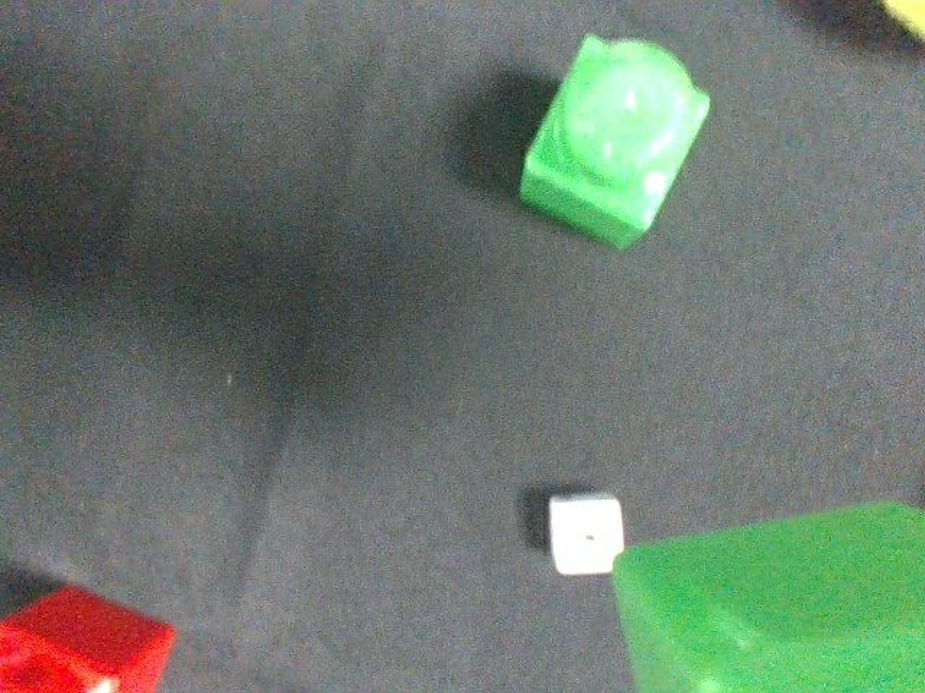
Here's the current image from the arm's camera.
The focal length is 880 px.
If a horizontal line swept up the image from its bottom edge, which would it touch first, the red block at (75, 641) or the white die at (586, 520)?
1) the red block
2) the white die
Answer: 1
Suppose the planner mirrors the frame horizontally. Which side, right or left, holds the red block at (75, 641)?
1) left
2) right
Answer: 2
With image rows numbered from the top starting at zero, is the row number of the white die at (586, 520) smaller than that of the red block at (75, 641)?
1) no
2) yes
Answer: 2
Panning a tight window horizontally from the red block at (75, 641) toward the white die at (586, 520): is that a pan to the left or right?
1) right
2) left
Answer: 1
